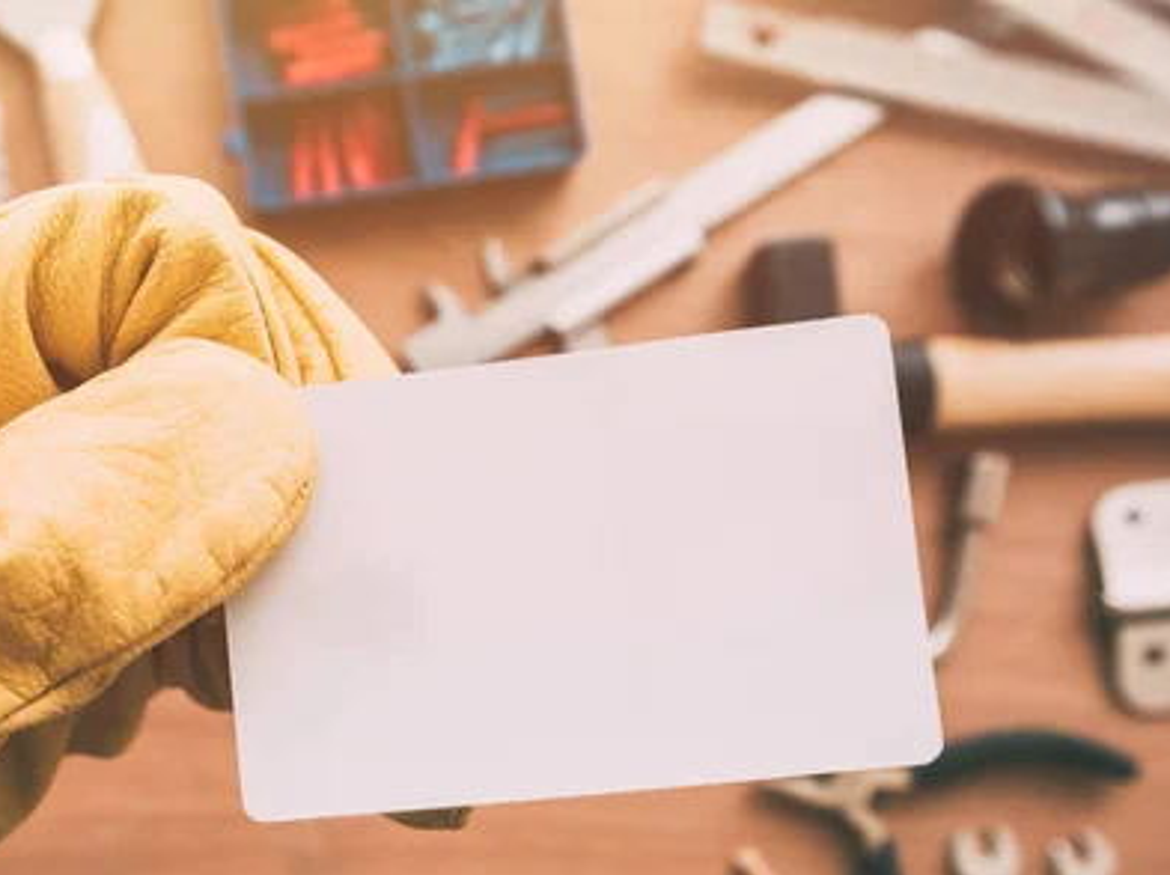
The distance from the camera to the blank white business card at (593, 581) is 21.4 centimetres.
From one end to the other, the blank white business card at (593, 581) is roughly 9.5 centimetres.
